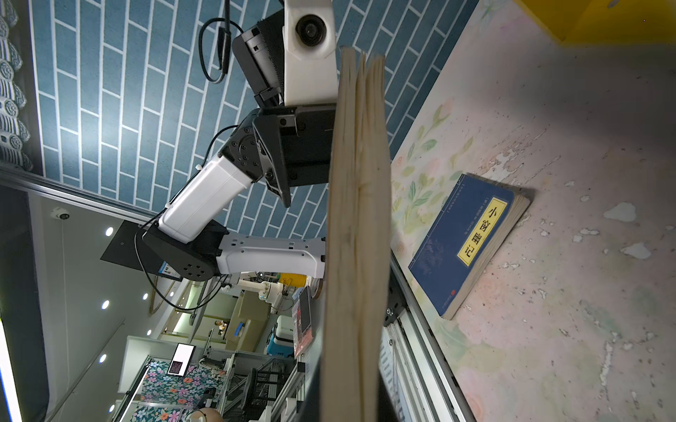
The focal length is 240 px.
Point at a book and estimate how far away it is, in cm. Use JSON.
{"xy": [482, 210], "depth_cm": 33.7}
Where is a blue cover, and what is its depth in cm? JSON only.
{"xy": [440, 271], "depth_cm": 37.5}
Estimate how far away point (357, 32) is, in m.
0.567
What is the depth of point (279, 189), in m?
0.177
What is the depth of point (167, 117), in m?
0.589
